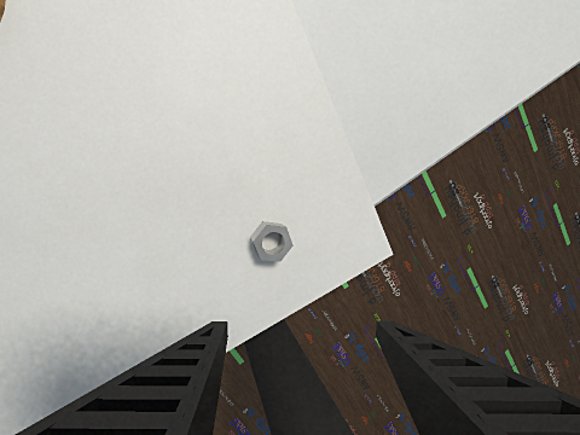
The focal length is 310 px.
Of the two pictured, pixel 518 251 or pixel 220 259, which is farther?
pixel 518 251

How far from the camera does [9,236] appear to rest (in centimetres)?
11.3

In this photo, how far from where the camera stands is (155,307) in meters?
0.14

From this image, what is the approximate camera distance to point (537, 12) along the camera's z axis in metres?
0.17

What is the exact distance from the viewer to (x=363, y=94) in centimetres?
14.9

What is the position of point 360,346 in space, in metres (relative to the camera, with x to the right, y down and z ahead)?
(0.199, 0.376, 0.944)

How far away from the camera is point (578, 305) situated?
1188 millimetres

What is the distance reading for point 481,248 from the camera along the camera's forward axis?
1018mm

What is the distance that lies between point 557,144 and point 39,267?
4.297ft

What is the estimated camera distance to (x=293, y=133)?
14.2 cm

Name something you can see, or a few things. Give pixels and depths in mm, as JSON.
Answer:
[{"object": "nut", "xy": [280, 245], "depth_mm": 144}]

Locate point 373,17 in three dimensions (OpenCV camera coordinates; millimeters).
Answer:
(36, -89, 145)

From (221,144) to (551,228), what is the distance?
128.2 centimetres

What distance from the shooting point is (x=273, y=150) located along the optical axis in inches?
5.51

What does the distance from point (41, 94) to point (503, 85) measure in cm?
21.1

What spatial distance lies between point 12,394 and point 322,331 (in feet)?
2.75

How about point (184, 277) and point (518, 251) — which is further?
point (518, 251)
